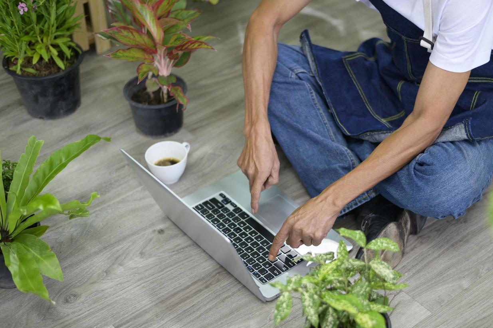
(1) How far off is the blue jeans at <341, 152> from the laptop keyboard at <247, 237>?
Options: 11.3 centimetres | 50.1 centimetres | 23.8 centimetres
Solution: 23.8 centimetres
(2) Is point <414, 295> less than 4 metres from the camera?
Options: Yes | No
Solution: Yes
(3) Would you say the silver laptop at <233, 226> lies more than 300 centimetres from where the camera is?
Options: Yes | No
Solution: No
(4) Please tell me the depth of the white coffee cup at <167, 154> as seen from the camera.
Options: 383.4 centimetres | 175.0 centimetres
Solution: 175.0 centimetres
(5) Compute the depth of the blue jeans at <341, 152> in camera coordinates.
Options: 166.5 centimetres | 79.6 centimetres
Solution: 166.5 centimetres
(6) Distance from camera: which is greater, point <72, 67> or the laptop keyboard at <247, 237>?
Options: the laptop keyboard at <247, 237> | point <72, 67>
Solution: point <72, 67>
